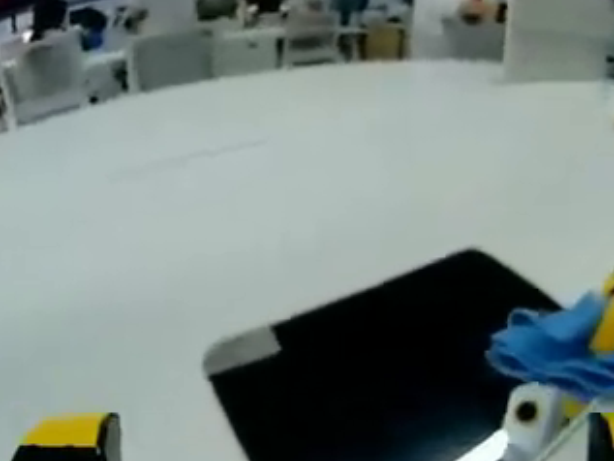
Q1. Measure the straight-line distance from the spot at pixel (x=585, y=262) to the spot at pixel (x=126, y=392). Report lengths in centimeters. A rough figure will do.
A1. 37 centimeters

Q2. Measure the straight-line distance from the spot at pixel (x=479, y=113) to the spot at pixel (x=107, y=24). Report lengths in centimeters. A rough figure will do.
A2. 326 centimeters

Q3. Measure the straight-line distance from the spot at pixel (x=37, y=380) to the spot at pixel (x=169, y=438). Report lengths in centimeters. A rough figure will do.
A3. 11 centimeters

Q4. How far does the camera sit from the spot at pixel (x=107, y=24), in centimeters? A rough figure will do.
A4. 283 centimeters

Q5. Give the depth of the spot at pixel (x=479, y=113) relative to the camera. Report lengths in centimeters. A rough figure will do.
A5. 74 centimeters

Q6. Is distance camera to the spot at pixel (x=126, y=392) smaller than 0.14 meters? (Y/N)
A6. N

